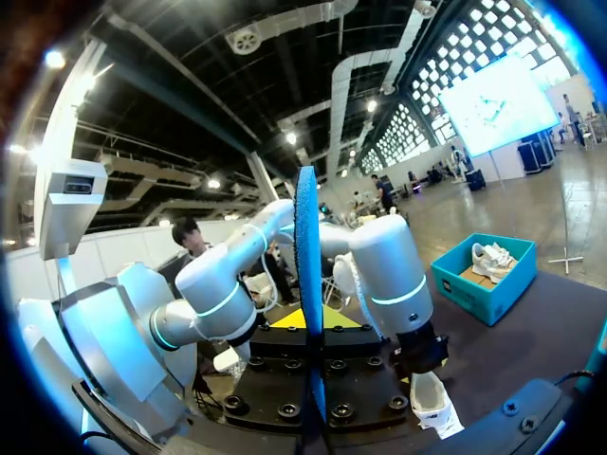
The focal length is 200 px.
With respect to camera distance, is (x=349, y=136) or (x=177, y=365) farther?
(x=349, y=136)

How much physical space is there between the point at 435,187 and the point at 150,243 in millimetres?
8543

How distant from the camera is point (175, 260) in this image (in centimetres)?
223.8

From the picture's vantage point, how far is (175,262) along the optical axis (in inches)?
88.23

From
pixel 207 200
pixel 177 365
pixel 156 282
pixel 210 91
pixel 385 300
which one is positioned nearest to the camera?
pixel 385 300

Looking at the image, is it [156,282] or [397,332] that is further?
[156,282]

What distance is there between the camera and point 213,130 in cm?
403.3

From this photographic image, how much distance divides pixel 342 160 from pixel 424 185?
3397 mm

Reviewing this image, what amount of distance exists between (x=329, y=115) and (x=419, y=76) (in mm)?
3721

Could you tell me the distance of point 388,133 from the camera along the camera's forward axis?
278.10 inches

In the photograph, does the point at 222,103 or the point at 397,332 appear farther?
the point at 222,103

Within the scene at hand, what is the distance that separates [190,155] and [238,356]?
220.91 inches

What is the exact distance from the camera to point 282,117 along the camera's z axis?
5.429 metres

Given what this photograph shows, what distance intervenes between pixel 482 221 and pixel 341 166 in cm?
581.4

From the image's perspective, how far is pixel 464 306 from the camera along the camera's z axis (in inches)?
20.97

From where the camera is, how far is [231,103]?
12.977ft

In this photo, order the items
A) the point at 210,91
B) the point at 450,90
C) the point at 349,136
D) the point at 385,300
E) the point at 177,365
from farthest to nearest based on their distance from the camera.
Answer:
the point at 349,136 → the point at 210,91 → the point at 450,90 → the point at 177,365 → the point at 385,300

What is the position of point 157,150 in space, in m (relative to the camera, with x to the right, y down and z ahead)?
(-4.150, -2.166, 3.651)

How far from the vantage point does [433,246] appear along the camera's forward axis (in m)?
2.905

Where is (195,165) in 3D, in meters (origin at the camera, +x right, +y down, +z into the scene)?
(-3.887, -2.177, 5.317)

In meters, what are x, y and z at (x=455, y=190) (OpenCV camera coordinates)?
(4.513, -1.399, 5.254)

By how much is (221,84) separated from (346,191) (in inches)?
216.78

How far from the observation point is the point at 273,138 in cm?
609.6
